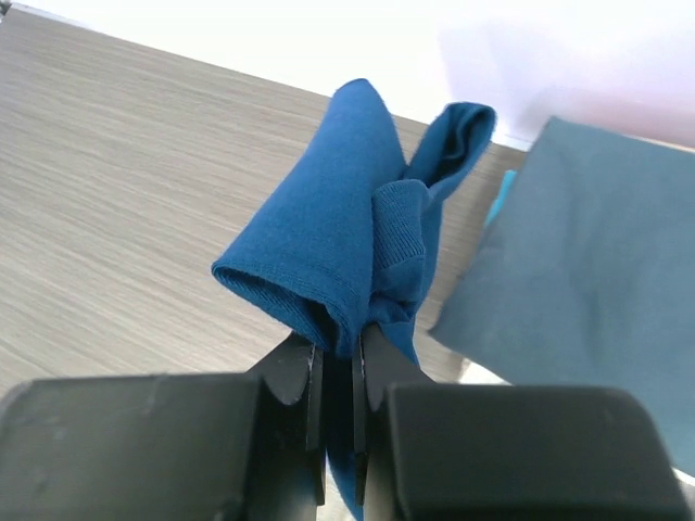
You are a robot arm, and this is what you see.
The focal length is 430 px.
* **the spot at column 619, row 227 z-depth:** 32 cm
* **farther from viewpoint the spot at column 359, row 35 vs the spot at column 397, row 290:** the spot at column 359, row 35
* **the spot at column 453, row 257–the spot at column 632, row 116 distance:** 21 cm
